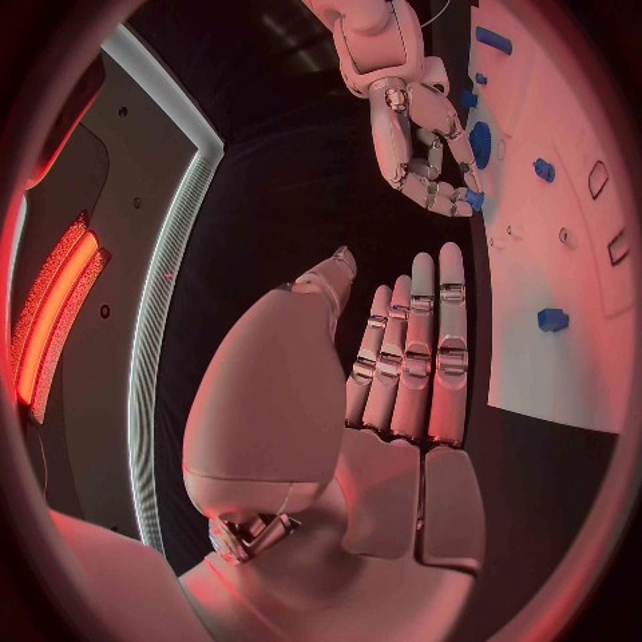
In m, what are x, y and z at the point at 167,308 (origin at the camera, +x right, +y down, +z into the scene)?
(-1.077, -0.071, 0.988)

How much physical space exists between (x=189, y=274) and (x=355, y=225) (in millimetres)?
1063

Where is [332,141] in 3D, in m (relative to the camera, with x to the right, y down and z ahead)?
(0.057, -0.862, 0.880)

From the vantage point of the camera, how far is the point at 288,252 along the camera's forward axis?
78.9 cm

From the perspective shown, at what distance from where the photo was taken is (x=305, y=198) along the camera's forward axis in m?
0.828

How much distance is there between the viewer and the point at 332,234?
2.396 ft

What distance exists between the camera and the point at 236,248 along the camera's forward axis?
902 mm

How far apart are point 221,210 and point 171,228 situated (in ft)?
1.369

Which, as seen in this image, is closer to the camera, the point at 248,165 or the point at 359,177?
the point at 359,177

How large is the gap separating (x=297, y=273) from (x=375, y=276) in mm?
321

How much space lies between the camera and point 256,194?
0.957 m

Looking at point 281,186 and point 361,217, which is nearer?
point 361,217

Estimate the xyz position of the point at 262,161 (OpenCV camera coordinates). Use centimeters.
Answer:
(-41.6, -88.8, 103.2)

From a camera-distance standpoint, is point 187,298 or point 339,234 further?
point 187,298

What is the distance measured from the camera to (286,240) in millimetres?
807

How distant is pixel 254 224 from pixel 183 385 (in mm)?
838

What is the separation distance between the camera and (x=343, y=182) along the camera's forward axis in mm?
773

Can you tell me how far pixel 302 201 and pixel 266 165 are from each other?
1.573 feet

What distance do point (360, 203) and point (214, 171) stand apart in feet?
4.493

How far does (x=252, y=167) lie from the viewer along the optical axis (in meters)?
1.049

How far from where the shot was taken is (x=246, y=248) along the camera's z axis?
2.878 feet
